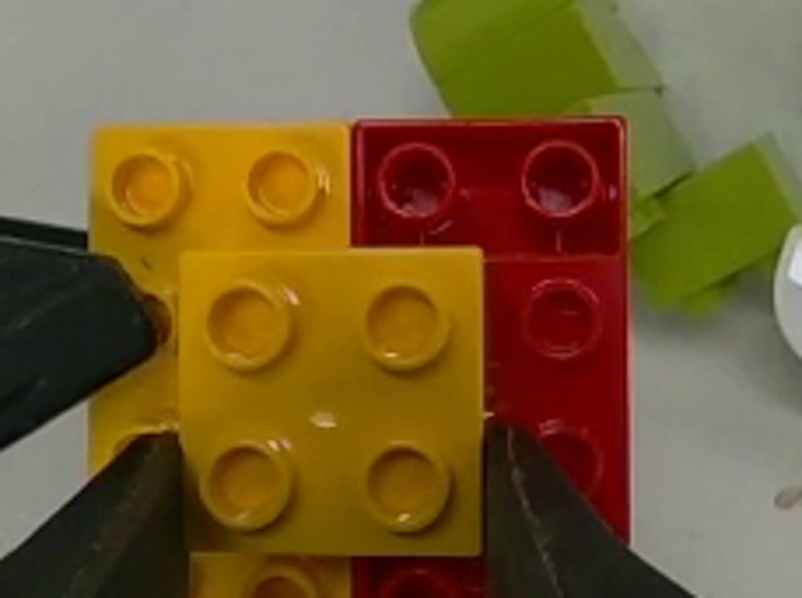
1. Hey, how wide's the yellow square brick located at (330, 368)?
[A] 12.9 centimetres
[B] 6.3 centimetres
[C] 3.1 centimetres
[C]
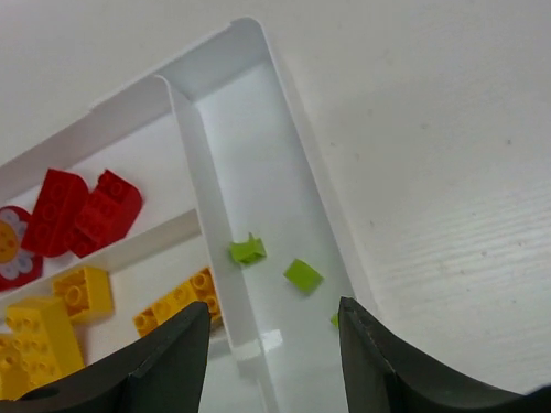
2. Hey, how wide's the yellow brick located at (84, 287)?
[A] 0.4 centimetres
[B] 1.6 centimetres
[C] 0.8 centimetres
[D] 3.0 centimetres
[D]
